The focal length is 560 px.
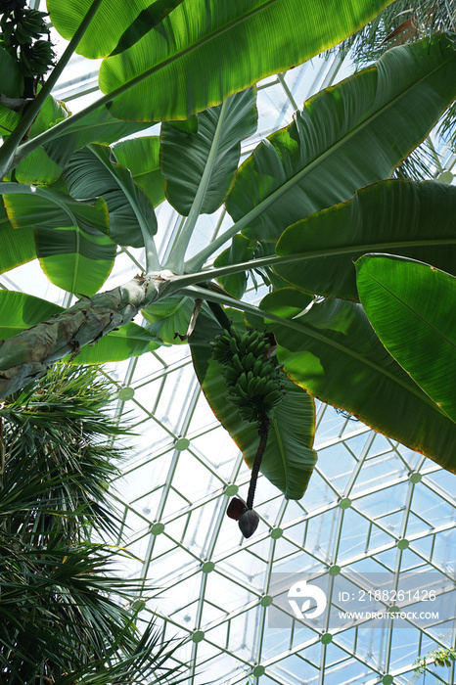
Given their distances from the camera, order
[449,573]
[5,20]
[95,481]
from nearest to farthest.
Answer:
[5,20], [95,481], [449,573]

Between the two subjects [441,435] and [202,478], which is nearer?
[441,435]

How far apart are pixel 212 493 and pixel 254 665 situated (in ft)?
19.6

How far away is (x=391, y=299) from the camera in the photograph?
9.51ft

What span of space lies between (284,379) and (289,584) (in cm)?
1443

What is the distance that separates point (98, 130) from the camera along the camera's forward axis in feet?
13.2

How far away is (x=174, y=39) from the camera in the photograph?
3.61m

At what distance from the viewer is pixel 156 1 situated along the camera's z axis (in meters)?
3.27

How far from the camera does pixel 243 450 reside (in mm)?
5492

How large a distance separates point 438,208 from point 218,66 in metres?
1.80

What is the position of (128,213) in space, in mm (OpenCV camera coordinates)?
(-785, -1017, 4430)

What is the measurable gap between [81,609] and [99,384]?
12.0 ft

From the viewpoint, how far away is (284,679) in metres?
18.1

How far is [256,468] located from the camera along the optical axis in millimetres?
3467

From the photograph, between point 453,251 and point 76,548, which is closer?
point 453,251

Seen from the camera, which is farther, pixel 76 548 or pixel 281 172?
pixel 76 548

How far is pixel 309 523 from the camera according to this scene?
57.2 feet

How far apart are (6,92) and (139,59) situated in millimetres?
955

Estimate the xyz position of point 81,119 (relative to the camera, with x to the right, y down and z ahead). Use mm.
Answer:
(-965, -1468, 3695)

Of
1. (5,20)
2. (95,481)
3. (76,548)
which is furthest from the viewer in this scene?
(95,481)

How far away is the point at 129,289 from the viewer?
3461mm

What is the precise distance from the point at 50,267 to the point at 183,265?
1606 mm

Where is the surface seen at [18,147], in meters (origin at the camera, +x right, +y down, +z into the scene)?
(-1.15, -1.07, 3.06)
